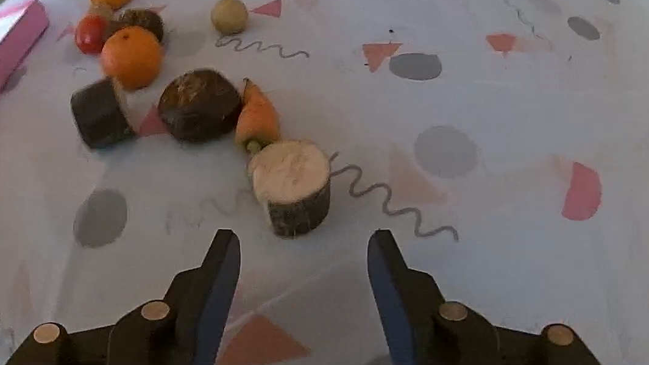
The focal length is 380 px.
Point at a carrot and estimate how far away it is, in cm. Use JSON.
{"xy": [258, 124], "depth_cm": 16.4}
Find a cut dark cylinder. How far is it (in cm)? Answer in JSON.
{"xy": [99, 108], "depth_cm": 16.6}
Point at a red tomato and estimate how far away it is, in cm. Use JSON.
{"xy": [89, 33], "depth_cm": 23.6}
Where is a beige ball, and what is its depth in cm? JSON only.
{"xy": [227, 14], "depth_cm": 23.5}
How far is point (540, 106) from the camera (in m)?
0.176
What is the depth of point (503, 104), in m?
0.180
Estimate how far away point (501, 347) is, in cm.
6.3
